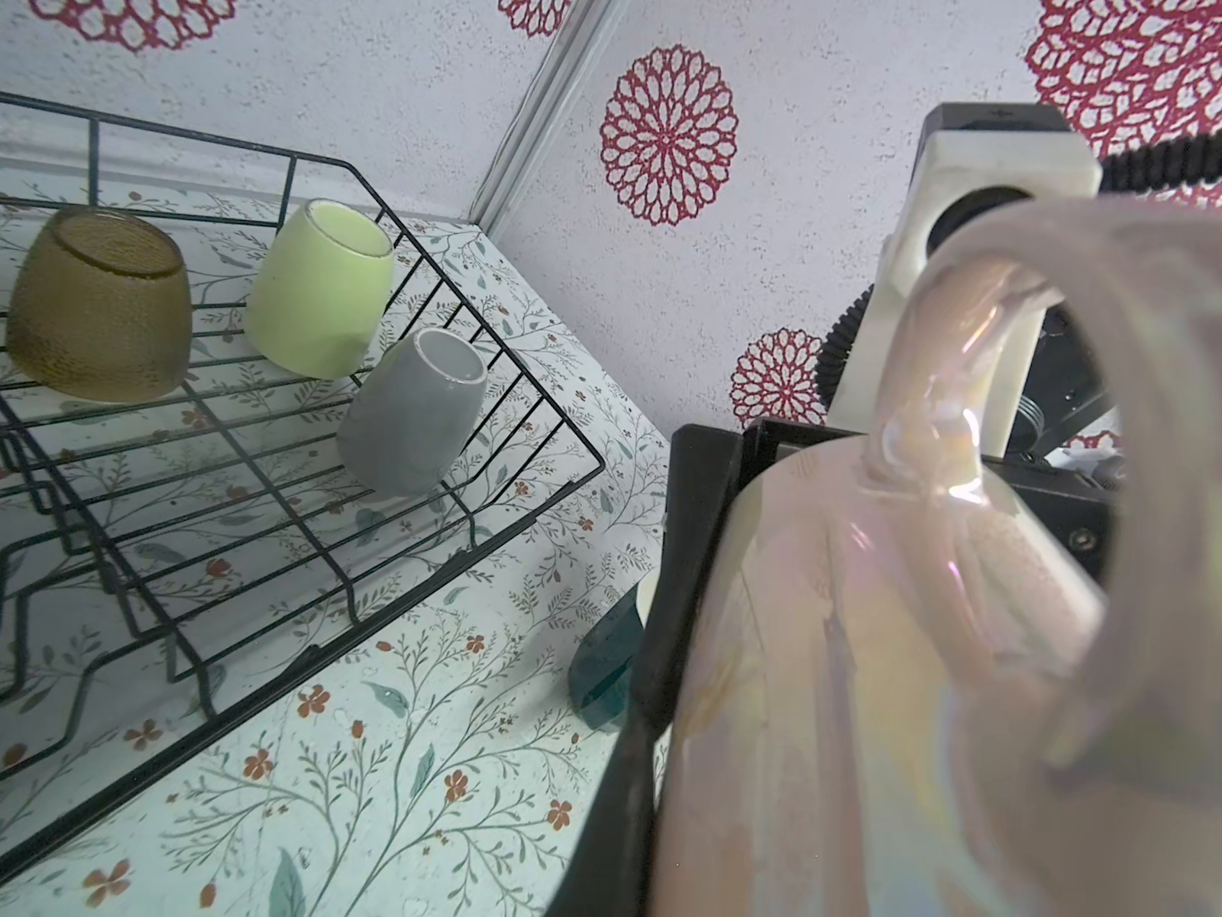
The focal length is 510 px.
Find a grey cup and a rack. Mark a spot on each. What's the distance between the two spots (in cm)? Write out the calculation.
Grey cup: at (411, 418), depth ≈ 34.9 cm
Rack: at (202, 565), depth ≈ 30.1 cm
Gap across the image ≈ 12.9 cm
Depth gap = 34.9 - 30.1 = 4.8 cm
Total distance = √(gap across the image² + depth gap²) = √(12.9² + 4.8²) = 13.8 cm
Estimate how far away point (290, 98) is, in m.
0.521
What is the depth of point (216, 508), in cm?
32.3
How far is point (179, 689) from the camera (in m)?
0.261
